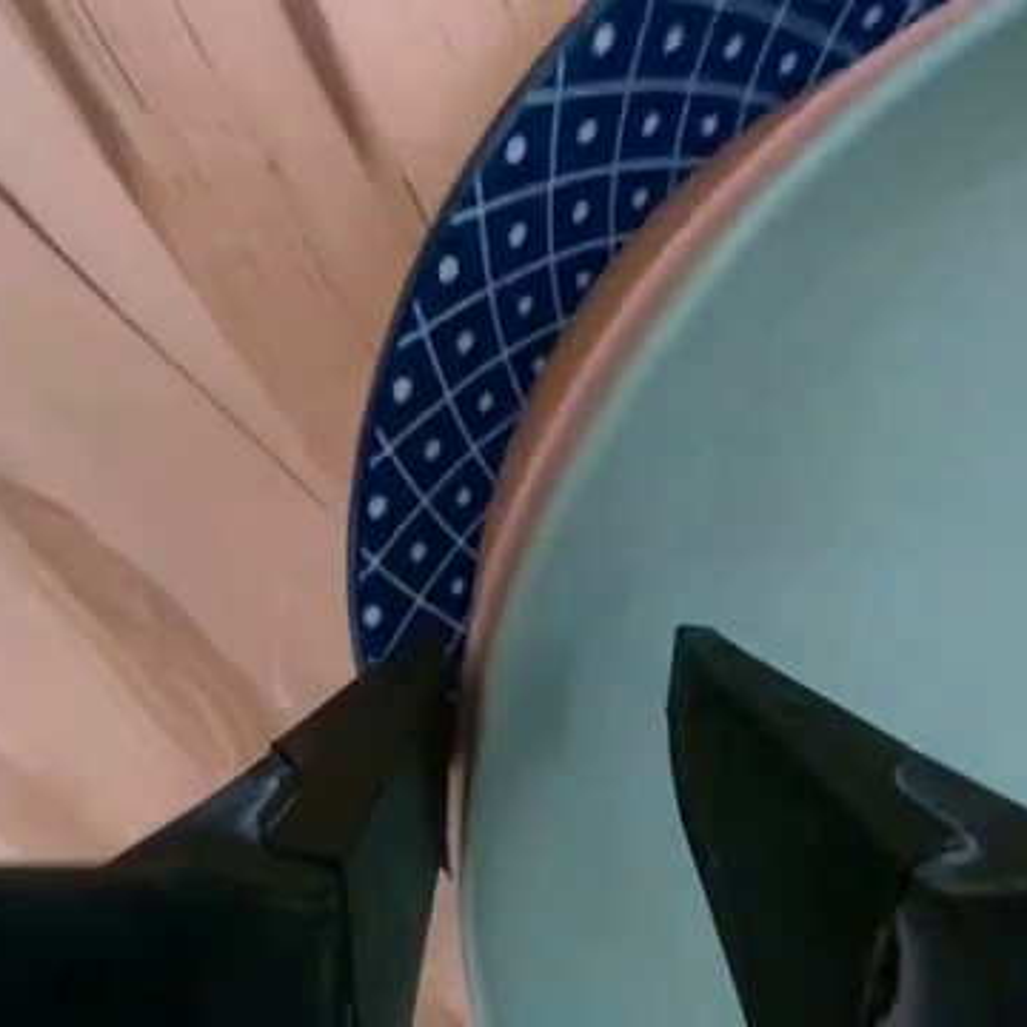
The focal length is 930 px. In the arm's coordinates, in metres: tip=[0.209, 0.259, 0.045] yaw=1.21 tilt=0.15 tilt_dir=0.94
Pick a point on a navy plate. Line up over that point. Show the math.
Navy plate: pixel (486, 372)
Going straight down, the gripper lands at: (566, 658)
Offset right in the picture ≈ -0.007 m
Offset up in the picture ≈ 0.029 m
Picture right, in the arm's axes = (cos(yaw), sin(yaw)) = (cos(1.21), sin(1.21)) = (0.353, 0.936)
Picture up, in the arm's axes = (-sin(yaw), cos(yaw)) = (-0.936, 0.353)
Move = offset right × picture right + offset up × picture up = -0.007 × (0.353, 0.936) + 0.029 × (-0.936, 0.353) = (-0.030, 0.004) m
Goal = tip + move = (0.209, 0.259) + (-0.030, 0.004) = (0.179, 0.263) m
Distance to move = √((-0.030)² + 0.004²) = 0.030 m
Lined up already (within 0.02 m)? 0.030 ≥ 0.02, so no
